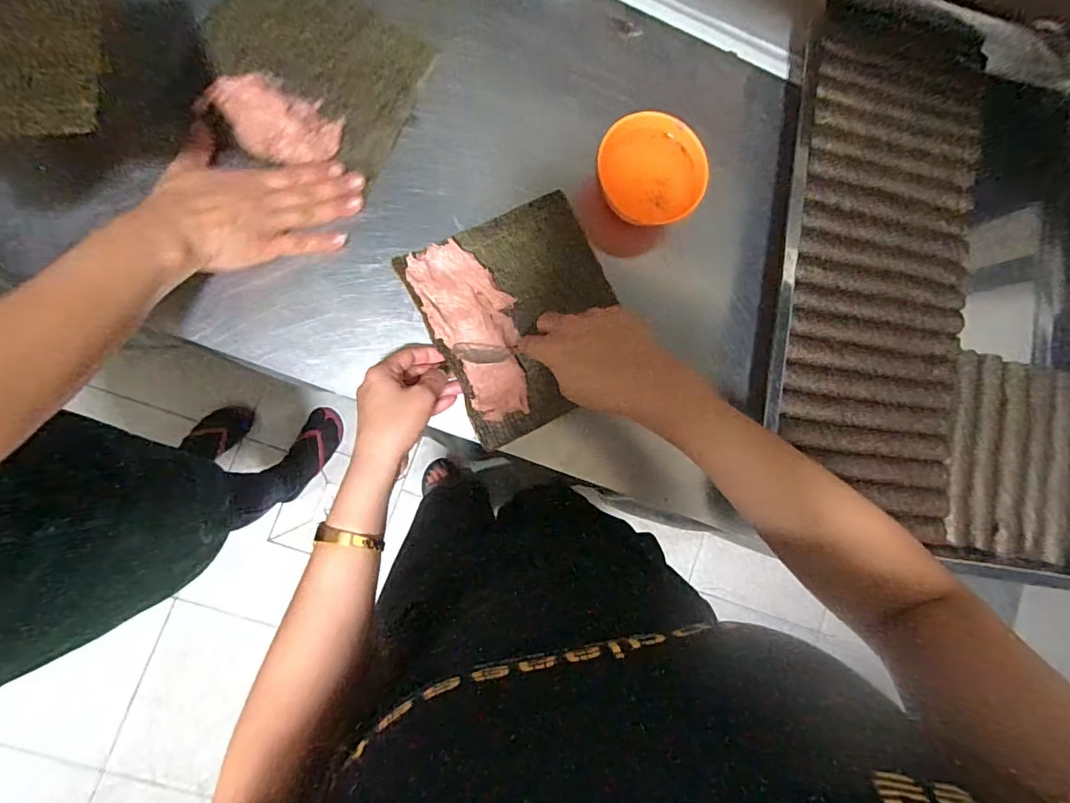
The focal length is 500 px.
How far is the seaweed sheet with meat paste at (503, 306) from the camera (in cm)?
48.7
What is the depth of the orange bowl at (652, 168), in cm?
49.6
